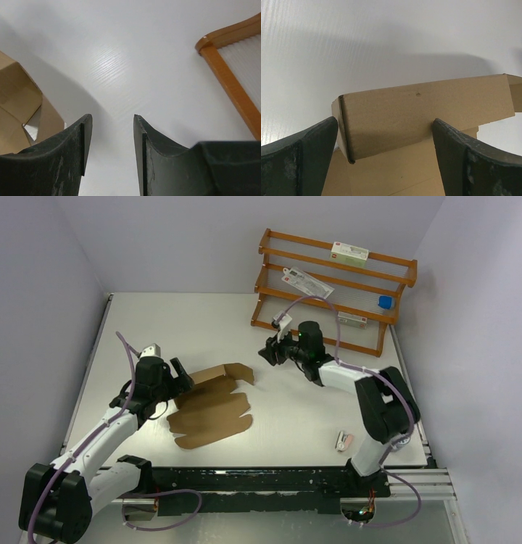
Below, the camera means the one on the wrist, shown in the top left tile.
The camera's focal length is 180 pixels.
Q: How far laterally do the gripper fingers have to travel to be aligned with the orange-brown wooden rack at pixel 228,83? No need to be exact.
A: 16 centimetres to the right, approximately.
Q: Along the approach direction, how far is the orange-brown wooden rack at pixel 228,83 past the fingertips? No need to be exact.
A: Roughly 9 centimetres.
